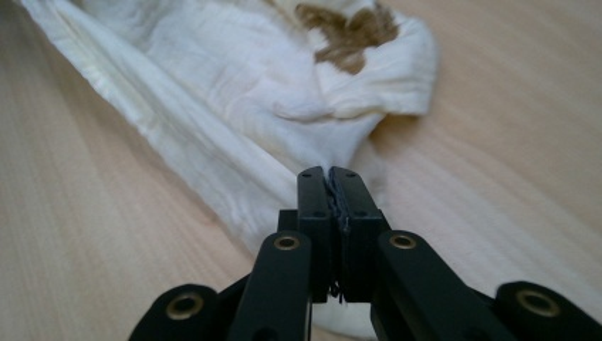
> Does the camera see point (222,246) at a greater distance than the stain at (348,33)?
Nope.
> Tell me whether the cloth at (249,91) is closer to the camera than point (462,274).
Nope.
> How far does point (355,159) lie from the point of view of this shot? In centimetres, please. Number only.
15.3
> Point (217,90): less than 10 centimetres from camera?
Nope.
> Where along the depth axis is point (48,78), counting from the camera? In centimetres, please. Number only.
20.5
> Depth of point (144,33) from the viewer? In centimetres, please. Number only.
21.1
